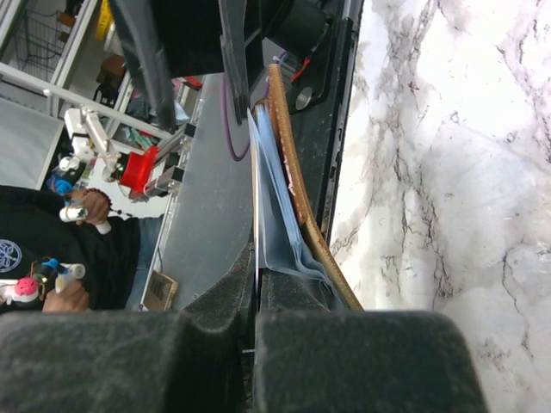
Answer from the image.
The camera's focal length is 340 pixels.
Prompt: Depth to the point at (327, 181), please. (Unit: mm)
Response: Around 353mm.

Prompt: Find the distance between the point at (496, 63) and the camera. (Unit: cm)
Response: Somewhere near 22.5cm.

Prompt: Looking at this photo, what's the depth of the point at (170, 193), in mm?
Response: 850mm, roughly.

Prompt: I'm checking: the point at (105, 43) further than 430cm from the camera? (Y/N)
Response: N

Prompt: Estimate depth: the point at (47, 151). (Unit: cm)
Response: The camera is 226.5cm from the point at (47, 151).

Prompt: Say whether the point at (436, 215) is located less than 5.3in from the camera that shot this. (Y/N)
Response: N

